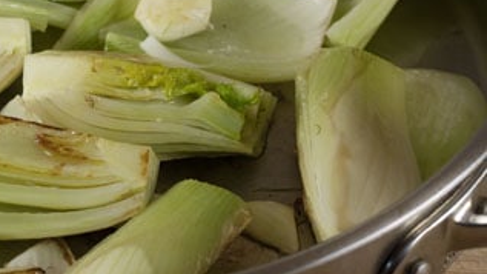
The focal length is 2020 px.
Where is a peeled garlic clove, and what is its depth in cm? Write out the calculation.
Location: (174, 11)
Edge pixels: (135, 17), (211, 3)
Size in the image = √((211 − 135)² + (17 − 3)²) = 77 px
Physical size ≈ 2.5 cm
Depth = focal length × physical size ÷ size in the image = 2020 × 2.5 ÷ 77 = 65.6 cm
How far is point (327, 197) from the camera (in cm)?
61.0
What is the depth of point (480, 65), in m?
0.694
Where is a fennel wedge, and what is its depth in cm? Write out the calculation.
Location: (148, 103)
Edge pixels: (25, 79), (268, 125)
Size in the image = √((268 − 25)² + (125 − 79)²) = 247 px
Physical size ≈ 7.9 cm
Depth = focal length × physical size ÷ size in the image = 2020 × 7.9 ÷ 247 = 64.6 cm
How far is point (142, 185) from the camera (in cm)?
60.9
